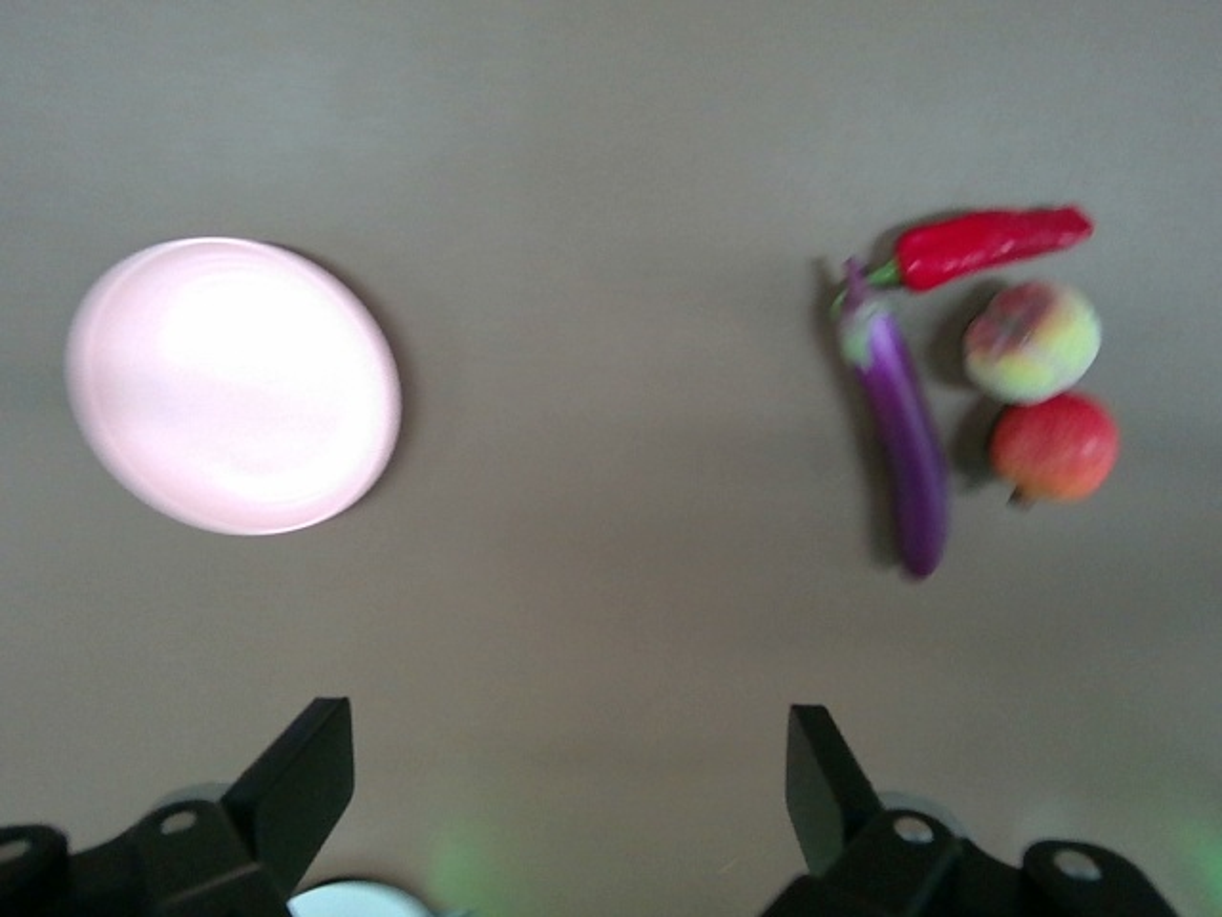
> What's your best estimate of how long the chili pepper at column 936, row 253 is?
About 147 mm, I think.
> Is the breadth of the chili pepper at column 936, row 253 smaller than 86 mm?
yes
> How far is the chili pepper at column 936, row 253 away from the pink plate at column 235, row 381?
Roughly 467 mm in a straight line.
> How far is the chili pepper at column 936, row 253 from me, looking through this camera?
The depth is 477 mm.
